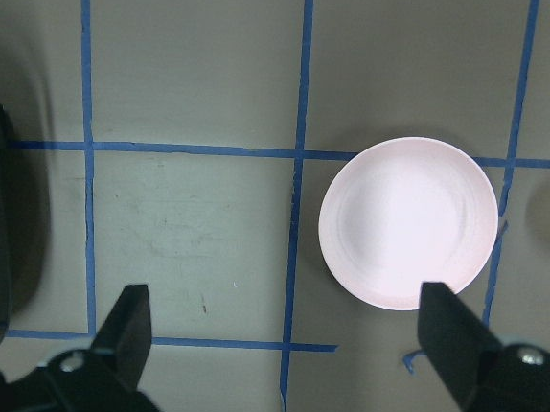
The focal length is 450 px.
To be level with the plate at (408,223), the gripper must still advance 34.9 cm.
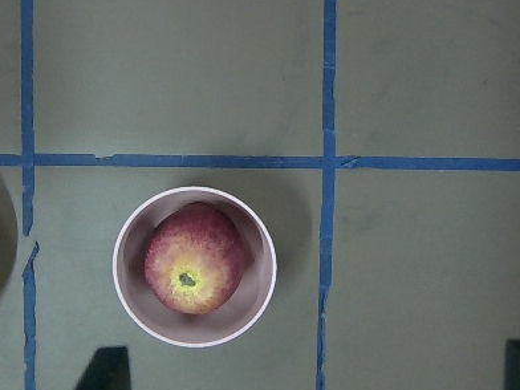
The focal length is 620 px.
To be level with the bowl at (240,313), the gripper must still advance 30.4 cm.
